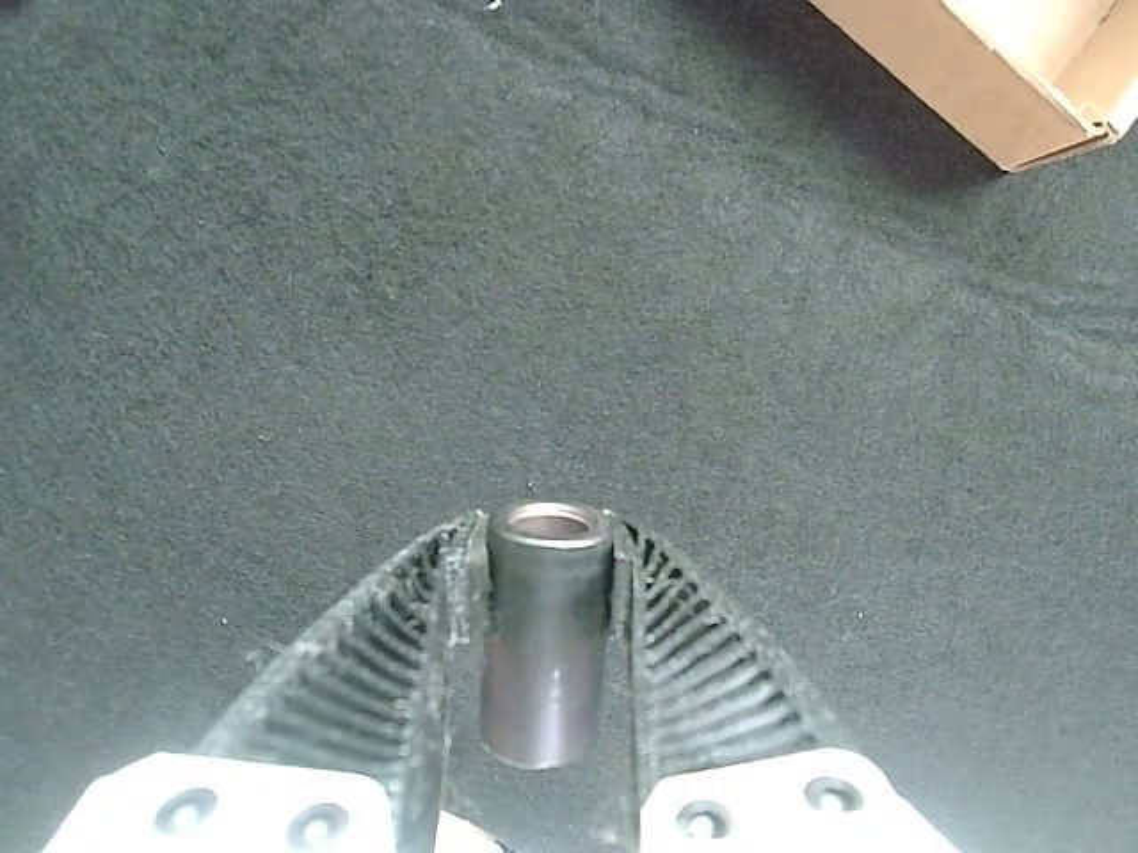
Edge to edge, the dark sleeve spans 19 millimetres.
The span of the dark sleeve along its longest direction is 43 millimetres.
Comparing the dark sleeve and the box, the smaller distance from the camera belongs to the dark sleeve.
